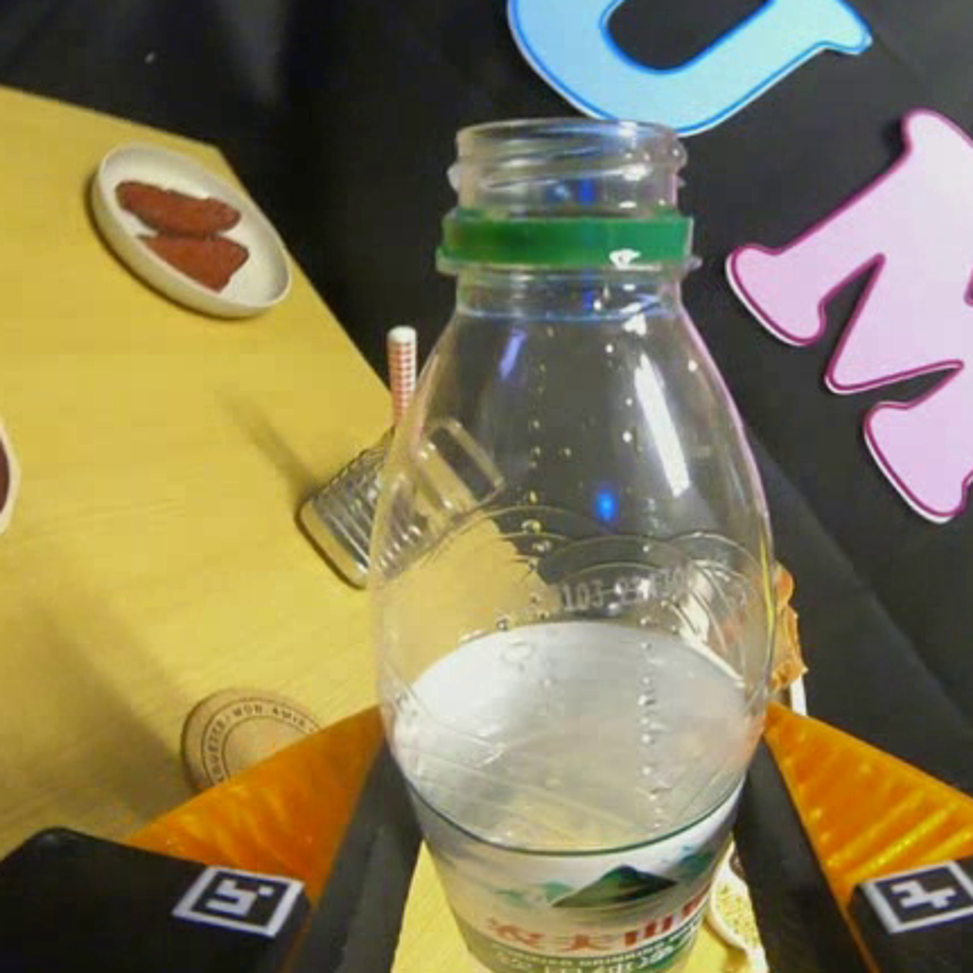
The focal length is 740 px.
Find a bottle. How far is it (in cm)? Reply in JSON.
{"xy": [576, 554], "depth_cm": 9.2}
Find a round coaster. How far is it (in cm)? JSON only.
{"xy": [244, 734], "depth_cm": 26.6}
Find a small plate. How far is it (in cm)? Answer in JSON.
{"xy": [188, 231], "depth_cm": 55.3}
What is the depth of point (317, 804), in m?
0.096
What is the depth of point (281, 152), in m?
0.763
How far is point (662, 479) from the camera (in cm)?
9.3
